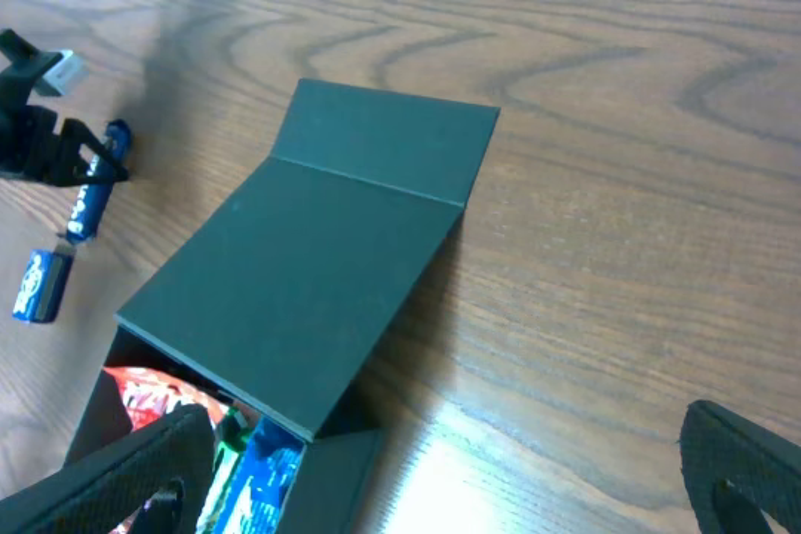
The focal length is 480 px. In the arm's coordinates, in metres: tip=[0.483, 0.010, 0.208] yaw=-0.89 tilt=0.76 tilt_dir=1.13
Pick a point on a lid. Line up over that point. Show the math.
Lid: at (269, 304)
Going straight down, the gripper lands at: (582, 403)
Offset right in the picture ≈ -0.197 m
Offset up in the picture ≈ 0.063 m
Picture right, in the arm's axes = (cos(yaw), sin(yaw)) = (cos(-0.89), sin(-0.89)) = (0.629, -0.777)
Picture up, in the arm's axes = (-sin(yaw), cos(yaw)) = (0.777, 0.629)
Move = offset right × picture right + offset up × picture up = -0.197 × (0.629, -0.777) + 0.063 × (0.777, 0.629) = (-0.075, 0.193) m
Goal = tip + move = (0.483, 0.010) + (-0.075, 0.193) = (0.408, 0.203) m
Length of the move = √((-0.075)² + 0.193²) = 0.207 m
Lined up already (within 0.02 m)? 0.207 ≥ 0.02, so no
